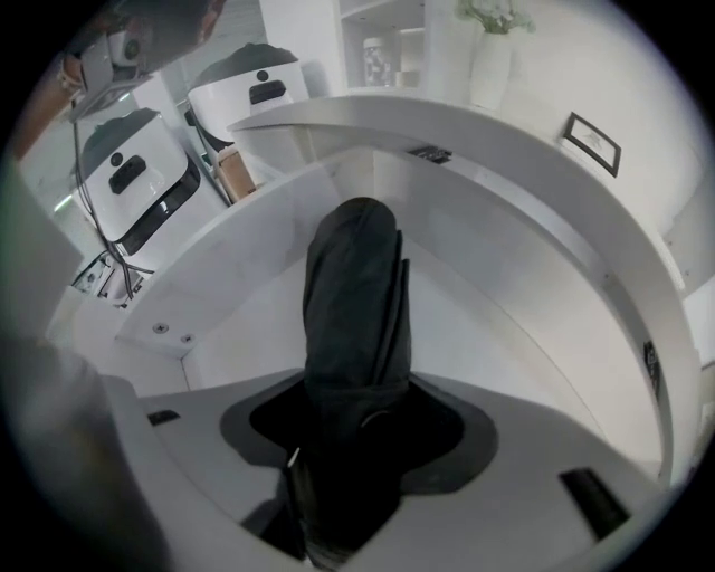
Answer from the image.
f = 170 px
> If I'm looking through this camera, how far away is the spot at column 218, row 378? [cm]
~11.6 cm.
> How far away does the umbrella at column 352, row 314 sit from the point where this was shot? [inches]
~3.3 in.
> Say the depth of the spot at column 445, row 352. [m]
~0.119 m.
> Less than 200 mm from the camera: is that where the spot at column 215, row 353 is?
Yep.
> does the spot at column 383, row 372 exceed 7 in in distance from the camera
Nope.
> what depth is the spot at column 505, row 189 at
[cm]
~26.6 cm.
